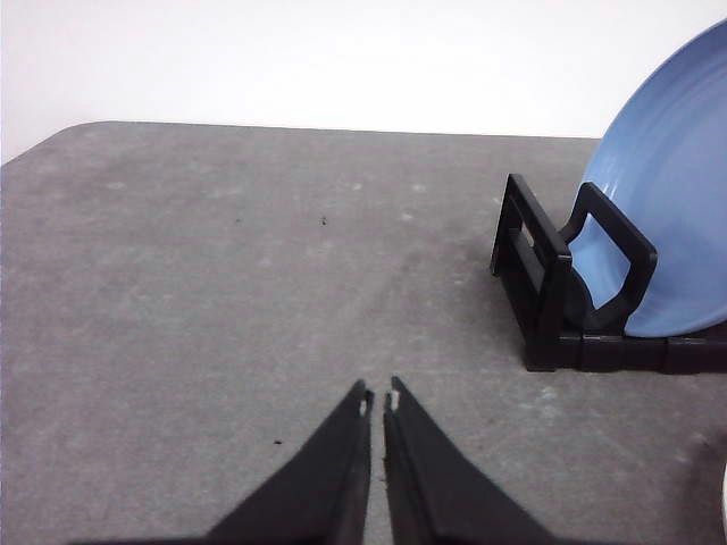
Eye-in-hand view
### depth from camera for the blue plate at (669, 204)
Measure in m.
Approx. 0.345 meters

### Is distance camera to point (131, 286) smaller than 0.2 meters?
No

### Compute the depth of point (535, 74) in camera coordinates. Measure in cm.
Approx. 68.0 centimeters

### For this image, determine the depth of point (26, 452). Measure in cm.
Approx. 24.7 centimeters

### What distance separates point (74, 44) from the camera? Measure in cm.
Approx. 67.4 centimeters

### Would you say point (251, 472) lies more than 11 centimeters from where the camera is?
Yes

